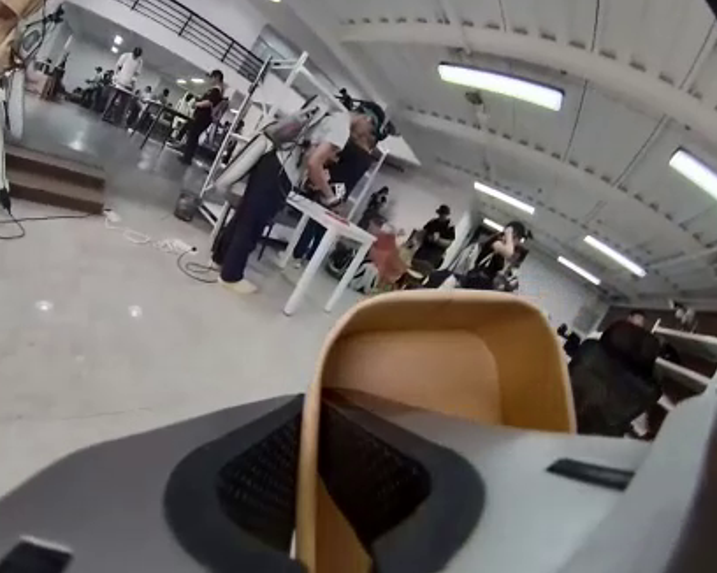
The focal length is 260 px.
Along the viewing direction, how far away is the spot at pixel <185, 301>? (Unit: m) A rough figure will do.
1.21 m
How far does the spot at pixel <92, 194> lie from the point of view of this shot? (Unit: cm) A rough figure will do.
128 cm
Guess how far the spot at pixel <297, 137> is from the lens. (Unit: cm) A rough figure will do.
134 cm
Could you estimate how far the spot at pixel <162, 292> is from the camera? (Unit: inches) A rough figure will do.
45 in
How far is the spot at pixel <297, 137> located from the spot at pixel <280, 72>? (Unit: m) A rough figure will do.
1.58 m
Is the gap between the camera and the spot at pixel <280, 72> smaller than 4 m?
yes
